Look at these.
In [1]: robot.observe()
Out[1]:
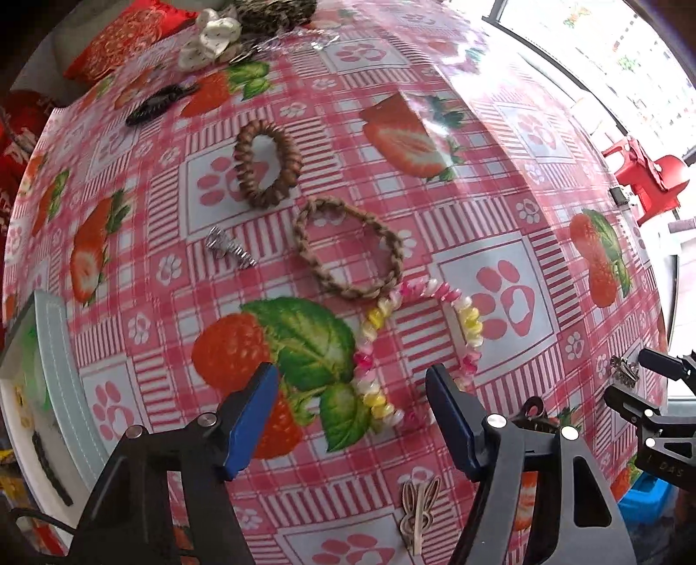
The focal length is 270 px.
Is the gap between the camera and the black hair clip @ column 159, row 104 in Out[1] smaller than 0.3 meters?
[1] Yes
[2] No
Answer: 1
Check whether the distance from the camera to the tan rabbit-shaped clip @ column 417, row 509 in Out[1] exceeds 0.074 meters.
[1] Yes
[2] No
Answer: 1
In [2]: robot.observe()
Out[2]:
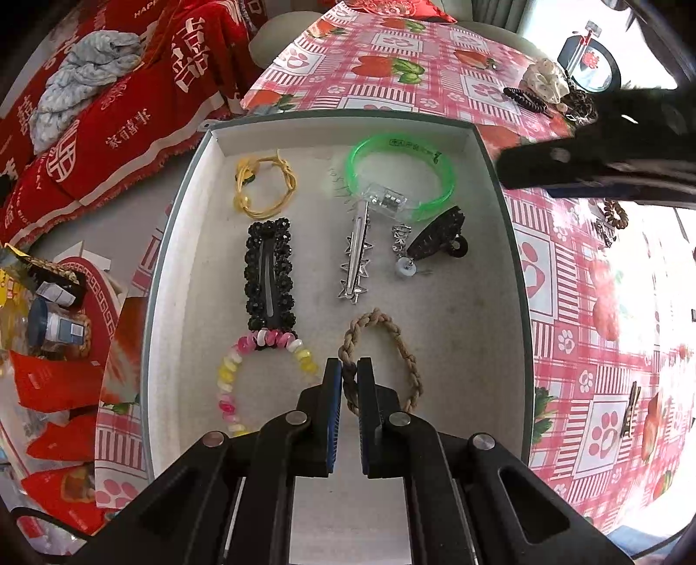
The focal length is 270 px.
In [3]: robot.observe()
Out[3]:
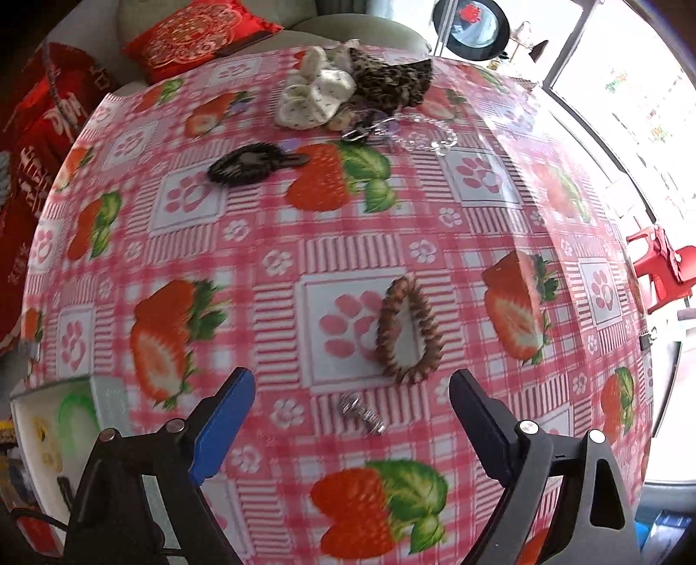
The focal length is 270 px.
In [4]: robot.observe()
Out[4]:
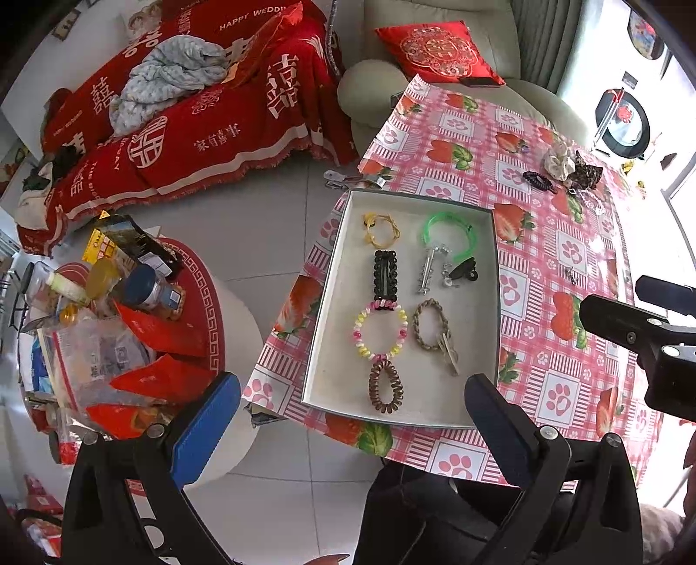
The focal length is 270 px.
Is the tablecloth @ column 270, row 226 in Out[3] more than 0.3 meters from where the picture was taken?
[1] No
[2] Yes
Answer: 1
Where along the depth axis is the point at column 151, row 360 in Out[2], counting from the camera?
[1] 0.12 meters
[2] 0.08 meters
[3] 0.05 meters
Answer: 1
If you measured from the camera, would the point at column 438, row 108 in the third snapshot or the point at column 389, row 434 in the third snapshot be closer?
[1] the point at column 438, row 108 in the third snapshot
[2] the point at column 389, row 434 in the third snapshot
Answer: 2
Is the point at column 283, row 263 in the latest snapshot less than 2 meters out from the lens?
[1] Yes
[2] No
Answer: 1
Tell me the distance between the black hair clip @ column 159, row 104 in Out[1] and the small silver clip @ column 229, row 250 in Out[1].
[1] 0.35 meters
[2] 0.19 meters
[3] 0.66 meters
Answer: 2
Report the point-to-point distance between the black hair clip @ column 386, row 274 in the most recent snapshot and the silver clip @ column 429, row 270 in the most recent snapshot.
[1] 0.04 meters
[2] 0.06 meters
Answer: 2
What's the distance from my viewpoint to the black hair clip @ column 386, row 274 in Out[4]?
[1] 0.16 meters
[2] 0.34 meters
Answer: 2
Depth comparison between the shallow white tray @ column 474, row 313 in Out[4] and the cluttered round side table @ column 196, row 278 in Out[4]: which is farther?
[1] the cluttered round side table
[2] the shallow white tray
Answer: 1
